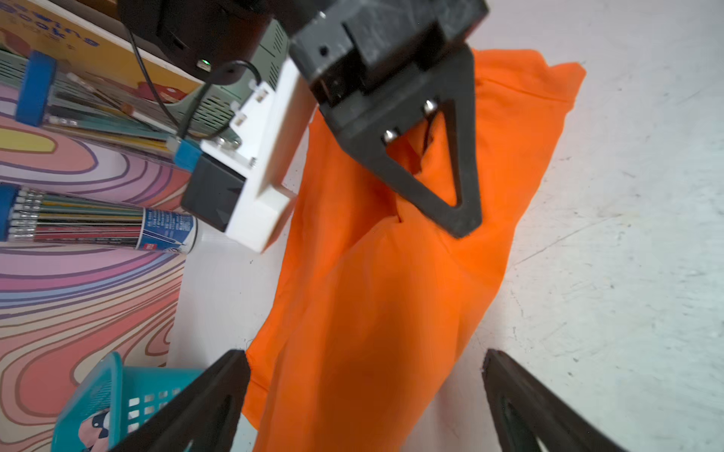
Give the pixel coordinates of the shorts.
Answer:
(372, 293)

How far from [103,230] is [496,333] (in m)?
0.51

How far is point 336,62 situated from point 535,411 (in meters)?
0.12

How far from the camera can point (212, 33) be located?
0.489 ft

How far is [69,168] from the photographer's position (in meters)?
0.38

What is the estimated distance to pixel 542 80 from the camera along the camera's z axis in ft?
0.42

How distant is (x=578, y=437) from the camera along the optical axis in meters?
0.06

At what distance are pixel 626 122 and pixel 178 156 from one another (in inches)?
9.81

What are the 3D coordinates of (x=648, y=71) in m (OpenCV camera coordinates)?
(0.163, -0.081, 0.144)

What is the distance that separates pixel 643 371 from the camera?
0.13 metres

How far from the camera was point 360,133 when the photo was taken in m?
0.11

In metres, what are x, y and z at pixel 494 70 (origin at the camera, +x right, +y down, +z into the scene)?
(0.067, -0.072, 0.128)

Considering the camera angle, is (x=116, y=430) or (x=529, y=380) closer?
(x=529, y=380)

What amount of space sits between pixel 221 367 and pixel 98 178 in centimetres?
50.5

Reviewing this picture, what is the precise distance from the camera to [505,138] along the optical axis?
0.431ft

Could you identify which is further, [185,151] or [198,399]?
[185,151]

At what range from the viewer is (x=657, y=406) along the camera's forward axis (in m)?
0.12

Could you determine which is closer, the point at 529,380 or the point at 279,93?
the point at 529,380
